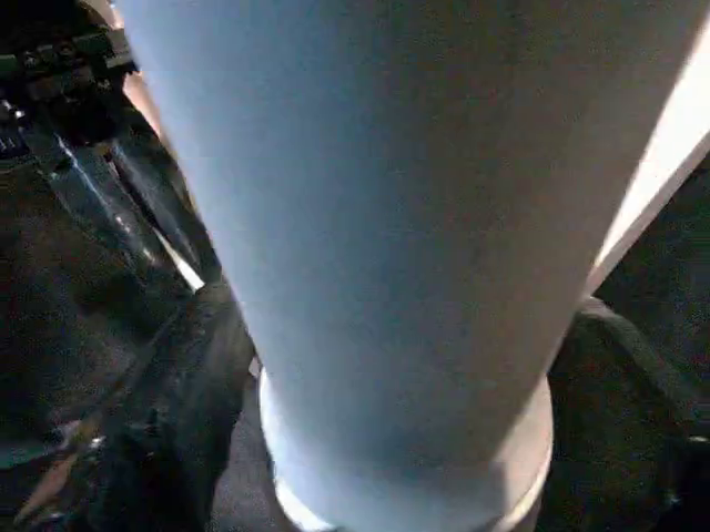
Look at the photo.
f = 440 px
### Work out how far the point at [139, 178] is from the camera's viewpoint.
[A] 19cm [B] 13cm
A

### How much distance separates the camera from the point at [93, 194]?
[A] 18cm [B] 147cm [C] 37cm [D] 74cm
A

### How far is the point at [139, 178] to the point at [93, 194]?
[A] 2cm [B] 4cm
A

